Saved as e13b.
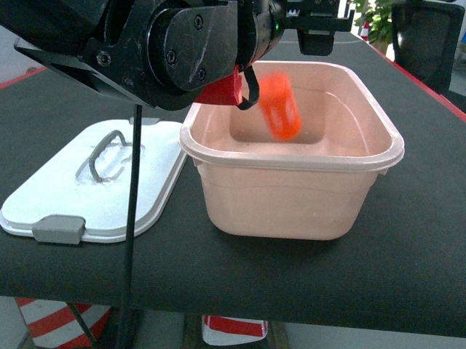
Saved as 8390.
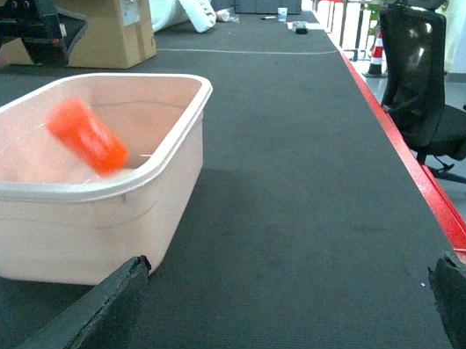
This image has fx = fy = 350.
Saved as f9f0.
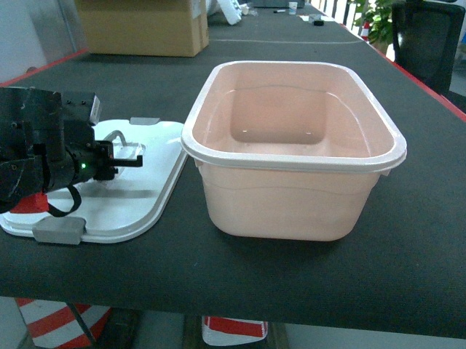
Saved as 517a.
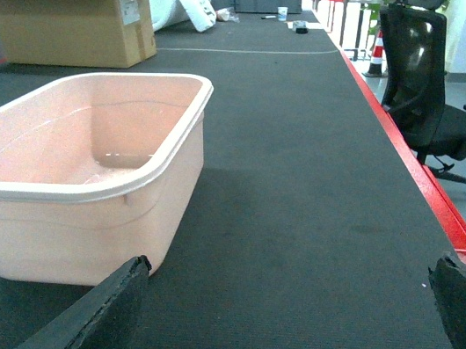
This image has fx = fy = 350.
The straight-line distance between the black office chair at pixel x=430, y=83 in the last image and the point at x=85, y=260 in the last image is 156.1 centimetres.
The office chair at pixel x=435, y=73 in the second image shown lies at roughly 142.7 centimetres from the camera.
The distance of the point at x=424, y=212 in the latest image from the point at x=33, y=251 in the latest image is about 47.7 centimetres.
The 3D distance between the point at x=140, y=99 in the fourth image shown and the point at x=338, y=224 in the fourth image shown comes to 35.0 centimetres.
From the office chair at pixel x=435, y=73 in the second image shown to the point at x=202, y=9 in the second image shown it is 122.6 centimetres.
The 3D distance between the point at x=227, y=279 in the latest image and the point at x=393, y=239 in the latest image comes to 21.6 centimetres.
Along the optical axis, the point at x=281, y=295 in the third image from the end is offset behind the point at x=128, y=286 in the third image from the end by 27.1 centimetres.
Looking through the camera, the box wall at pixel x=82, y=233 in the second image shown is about 31.4 centimetres away.
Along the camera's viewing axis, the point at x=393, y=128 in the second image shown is 75.5 centimetres out.
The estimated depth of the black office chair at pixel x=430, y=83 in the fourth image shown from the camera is 145.7 centimetres.
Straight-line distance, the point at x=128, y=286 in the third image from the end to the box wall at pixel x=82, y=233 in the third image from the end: 24.7 centimetres.
